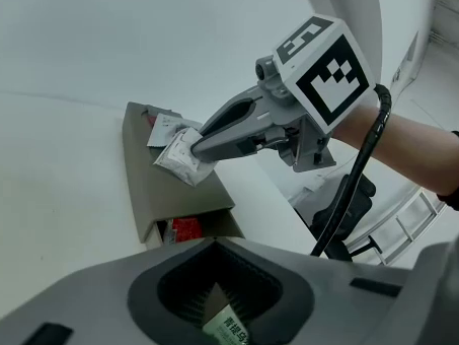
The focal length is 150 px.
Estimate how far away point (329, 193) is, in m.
1.509
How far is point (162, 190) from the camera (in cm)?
16.4
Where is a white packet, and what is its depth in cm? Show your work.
Position in the image: (176, 157)
Edge pixels: (170, 143), (209, 173)
Size in pixels = √((209 - 170)² + (173 - 143)²) = 49 px
Real size ≈ 6.3 cm
Depth = focal length × real size / size in pixels = 150 × 6.3 / 49 = 19.3 cm
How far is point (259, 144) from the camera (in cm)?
14.9
